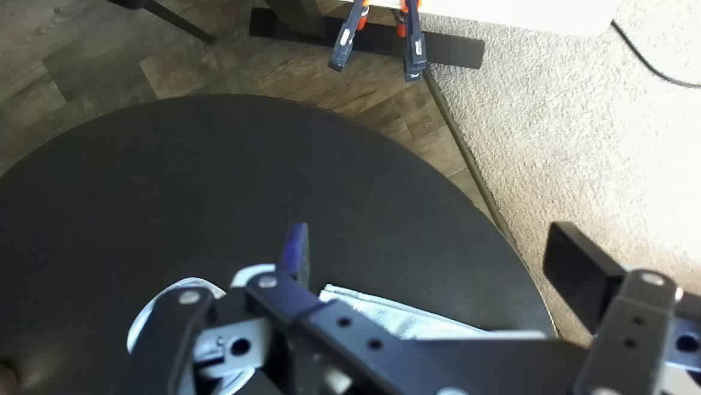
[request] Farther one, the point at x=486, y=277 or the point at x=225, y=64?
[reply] point at x=225, y=64
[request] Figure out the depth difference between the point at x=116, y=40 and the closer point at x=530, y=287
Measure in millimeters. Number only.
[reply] 790
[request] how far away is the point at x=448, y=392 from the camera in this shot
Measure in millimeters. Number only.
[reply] 70
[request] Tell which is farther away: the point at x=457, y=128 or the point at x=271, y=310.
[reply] point at x=457, y=128
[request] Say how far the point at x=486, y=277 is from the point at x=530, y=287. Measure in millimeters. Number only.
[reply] 67
